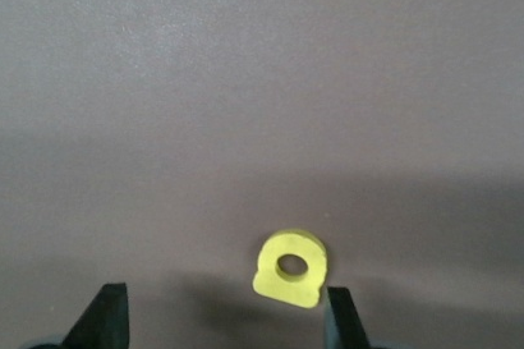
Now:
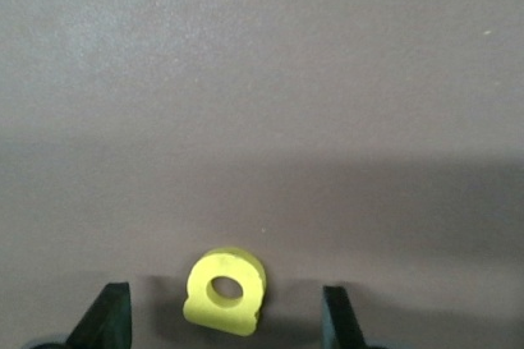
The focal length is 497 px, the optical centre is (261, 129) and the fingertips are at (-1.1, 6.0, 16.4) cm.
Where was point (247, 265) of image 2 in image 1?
[313, 244]
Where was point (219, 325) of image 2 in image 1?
[285, 297]
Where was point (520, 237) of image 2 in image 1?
out of view
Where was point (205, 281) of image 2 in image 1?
[274, 258]
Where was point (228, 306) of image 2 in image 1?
[294, 281]
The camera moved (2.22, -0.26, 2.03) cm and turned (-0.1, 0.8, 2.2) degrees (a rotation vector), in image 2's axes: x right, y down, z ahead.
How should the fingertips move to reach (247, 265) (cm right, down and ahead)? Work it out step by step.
Same point in image 1: (313, 244)
Lens distortion: small
Corrected for the turn = (313, 244) rotated by (0.1, -0.8, -2.2) degrees = (310, 241)
Parallax in x = 310 - 247 = 63 px
Pixels from centre = 310 - 261 = 49 px
Depth = (focal length * move right - pixels from centre * move ahead) / parallax = (497 * 2.22 - 49 * 2.03) / 63 = (1103.34 - 99.47) / 63 = 1003.87 / 63 = 15.9 cm
Right of the camera = (x - centre x) * depth / focal length = (247 - 261) * 15.9 / 497 = -0.4 cm
Down from the camera = (y - centre y) * depth / focal length = (265 - 129) * 15.9 / 497 = 4.4 cm
Offset = (right, down, depth) - fingertips = (-0.4, 4.4, 15.9) - (-1.1, 6.0, 16.4) = (0.7, -1.6, -0.5) cm
Is that point where the fingertips would close? maybe
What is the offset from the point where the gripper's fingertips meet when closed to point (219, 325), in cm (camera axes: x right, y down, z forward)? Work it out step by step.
Same point in image 1: (285, 297)
Lens distortion: small
Corrected for the turn = (285, 297) rotated by (0.1, -0.8, -2.2) degrees = (284, 295)
Parallax in x = 284 - 219 = 65 px
Pixels from centre = 284 - 261 = 23 px
Depth = (focal length * move right - pixels from centre * move ahead) / parallax = (497 * 2.22 - 23 * 2.03) / 65 = (1103.34 - 46.69) / 65 = 1056.65 / 65 = 16.3 cm
Right of the camera = (x - centre x) * depth / focal length = (219 - 261) * 16.3 / 497 = -1.4 cm
Down from the camera = (y - centre y) * depth / focal length = (325 - 129) * 16.3 / 497 = 6.4 cm
Offset = (right, down, depth) - fingertips = (-1.4, 6.4, 16.3) - (-1.1, 6.0, 16.4) = (-0.3, 0.4, -0.1) cm
Is that point where the fingertips would close? yes
